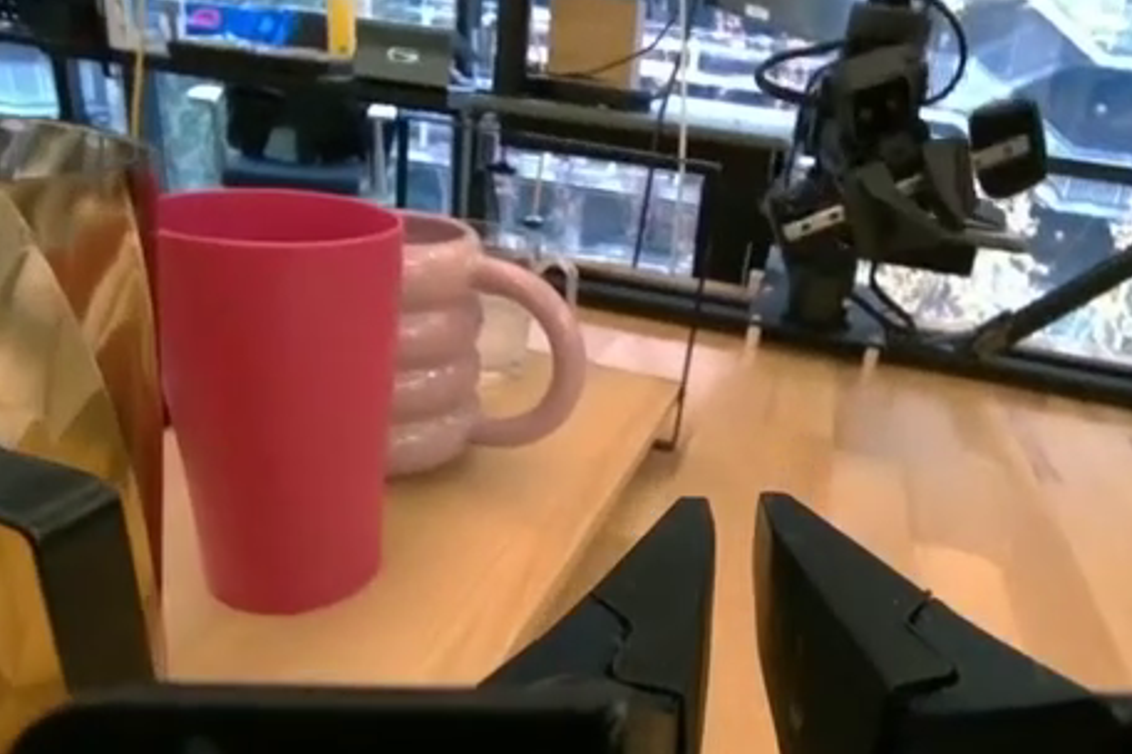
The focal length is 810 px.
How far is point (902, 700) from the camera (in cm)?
5.7
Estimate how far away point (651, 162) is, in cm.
113.2
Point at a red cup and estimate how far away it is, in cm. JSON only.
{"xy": [276, 261], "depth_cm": 21.2}
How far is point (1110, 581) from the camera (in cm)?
44.9
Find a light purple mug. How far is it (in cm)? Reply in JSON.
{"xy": [453, 274], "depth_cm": 32.1}
